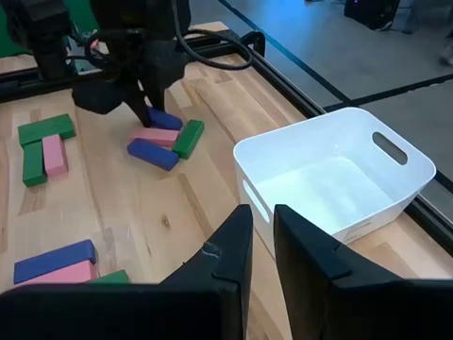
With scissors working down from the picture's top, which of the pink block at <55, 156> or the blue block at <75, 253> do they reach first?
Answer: the pink block
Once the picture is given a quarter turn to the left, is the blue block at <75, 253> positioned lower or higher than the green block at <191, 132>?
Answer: lower
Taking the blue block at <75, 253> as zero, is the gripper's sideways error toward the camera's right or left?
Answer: right
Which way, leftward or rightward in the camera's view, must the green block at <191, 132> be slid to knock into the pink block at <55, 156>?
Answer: leftward
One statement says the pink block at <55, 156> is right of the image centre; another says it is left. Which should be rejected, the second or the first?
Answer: the first
